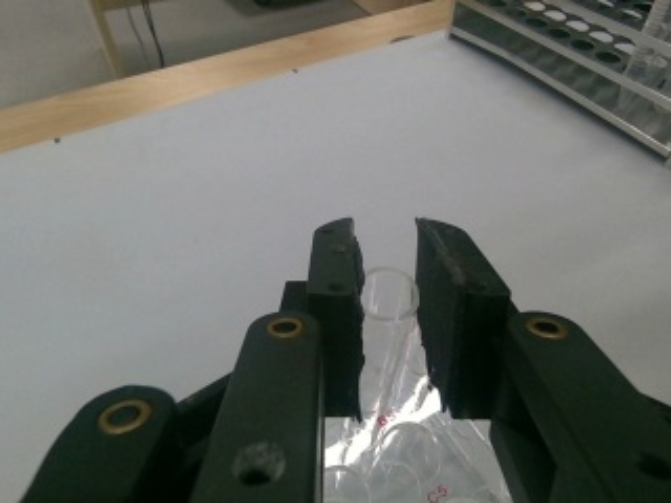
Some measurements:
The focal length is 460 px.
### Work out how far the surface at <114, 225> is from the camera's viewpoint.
Approximately 0.282 m

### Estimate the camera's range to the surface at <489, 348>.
Approximately 0.081 m

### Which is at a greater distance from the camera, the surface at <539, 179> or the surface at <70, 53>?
The surface at <70, 53>

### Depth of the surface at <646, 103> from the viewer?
Approximately 0.324 m

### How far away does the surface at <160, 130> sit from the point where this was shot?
Approximately 0.345 m

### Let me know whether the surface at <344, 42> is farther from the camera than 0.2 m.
Yes

